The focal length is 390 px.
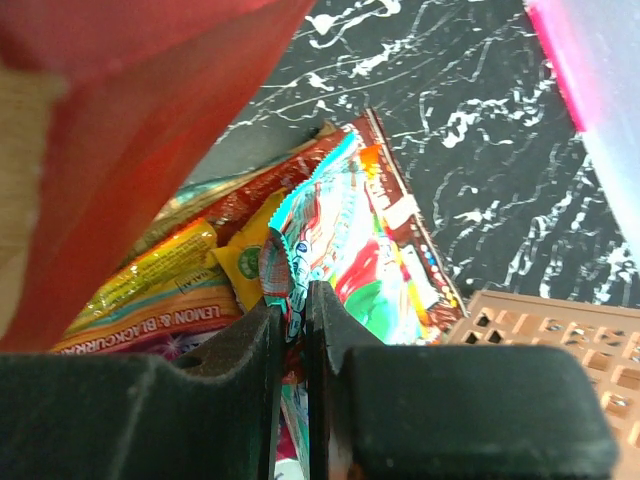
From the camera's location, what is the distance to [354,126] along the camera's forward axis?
0.856 feet

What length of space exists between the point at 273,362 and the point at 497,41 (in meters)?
0.437

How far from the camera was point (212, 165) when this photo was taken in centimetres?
27.2

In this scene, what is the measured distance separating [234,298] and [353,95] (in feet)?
0.718

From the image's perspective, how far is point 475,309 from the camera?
1.229ft

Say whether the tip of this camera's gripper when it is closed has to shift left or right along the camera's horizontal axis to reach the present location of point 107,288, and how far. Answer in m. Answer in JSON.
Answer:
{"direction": "left", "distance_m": 0.085}

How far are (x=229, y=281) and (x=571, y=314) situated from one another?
0.884ft

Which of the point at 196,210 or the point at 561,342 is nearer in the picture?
the point at 196,210

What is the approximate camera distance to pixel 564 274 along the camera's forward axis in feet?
1.504

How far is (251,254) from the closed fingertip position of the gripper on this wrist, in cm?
3.8

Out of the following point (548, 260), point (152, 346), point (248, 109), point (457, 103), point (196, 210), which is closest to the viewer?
point (152, 346)

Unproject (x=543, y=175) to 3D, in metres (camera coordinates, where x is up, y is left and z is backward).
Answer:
(0.077, -0.252, -0.441)

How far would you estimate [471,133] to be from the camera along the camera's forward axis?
1.271 ft

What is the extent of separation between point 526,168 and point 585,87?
13.6 centimetres

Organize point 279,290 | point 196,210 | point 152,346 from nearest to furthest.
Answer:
point 279,290 → point 152,346 → point 196,210

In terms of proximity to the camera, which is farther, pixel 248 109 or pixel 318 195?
pixel 248 109

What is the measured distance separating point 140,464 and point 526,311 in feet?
1.178

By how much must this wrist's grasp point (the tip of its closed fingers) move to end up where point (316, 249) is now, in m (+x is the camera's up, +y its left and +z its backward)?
(0.015, -0.006, -0.003)

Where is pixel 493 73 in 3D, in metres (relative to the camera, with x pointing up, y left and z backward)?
(0.176, -0.178, -0.403)

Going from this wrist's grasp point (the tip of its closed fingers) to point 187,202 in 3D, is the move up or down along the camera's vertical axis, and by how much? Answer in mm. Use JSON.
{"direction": "up", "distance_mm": 40}

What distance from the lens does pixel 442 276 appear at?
1.005 feet

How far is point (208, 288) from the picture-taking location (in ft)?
0.570

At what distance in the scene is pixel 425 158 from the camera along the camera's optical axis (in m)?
0.360

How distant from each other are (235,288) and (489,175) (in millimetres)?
321

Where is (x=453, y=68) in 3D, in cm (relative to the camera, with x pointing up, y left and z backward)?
(16.9, -12.8, -37.7)

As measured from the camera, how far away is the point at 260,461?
82mm

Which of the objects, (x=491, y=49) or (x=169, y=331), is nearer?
(x=169, y=331)
